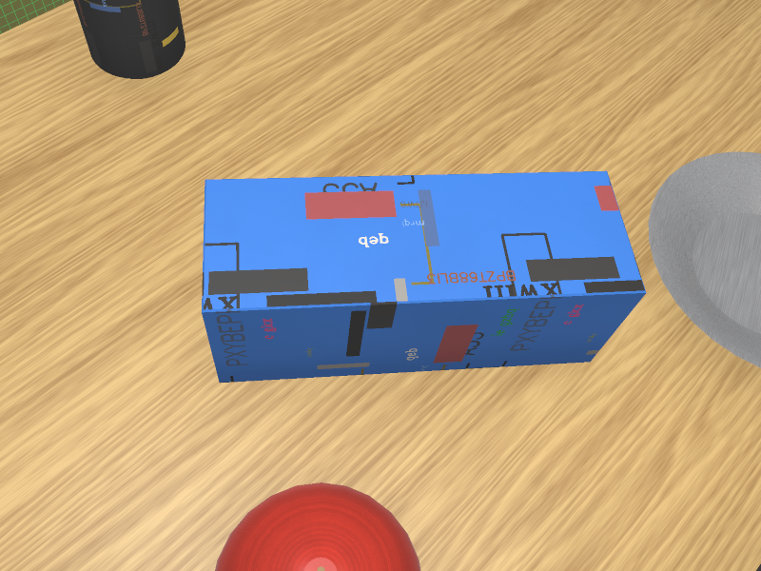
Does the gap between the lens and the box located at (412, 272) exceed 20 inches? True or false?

false

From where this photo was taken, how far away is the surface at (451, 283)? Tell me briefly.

In camera coordinates, the surface at (451, 283) has a depth of 12.7 inches.

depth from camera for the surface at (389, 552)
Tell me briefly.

The surface at (389, 552) sits 10.7 inches from the camera.

